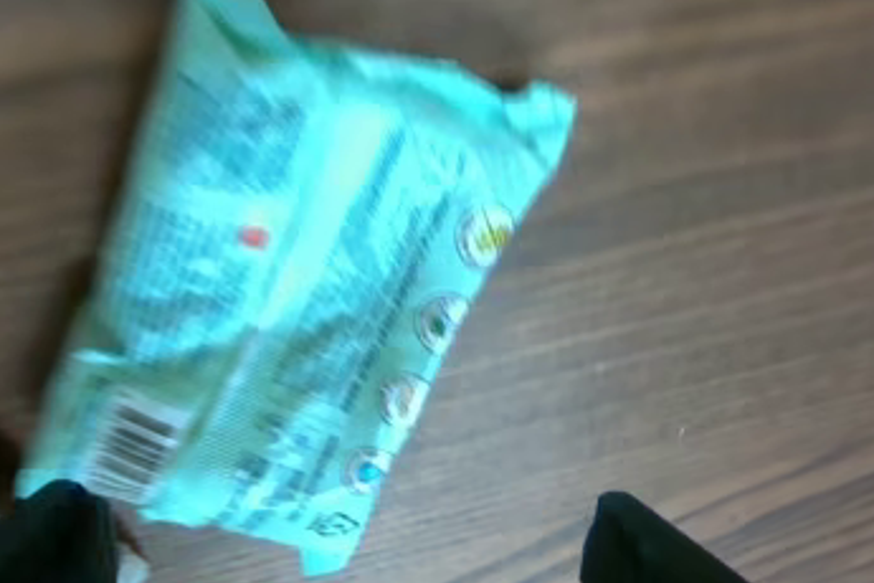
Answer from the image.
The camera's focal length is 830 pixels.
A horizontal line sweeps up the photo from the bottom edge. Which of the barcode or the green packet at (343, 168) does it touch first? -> The barcode
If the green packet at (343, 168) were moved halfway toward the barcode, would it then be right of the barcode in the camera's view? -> Yes
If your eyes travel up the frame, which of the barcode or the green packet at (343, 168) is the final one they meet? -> The green packet
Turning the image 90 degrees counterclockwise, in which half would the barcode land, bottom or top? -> Bottom
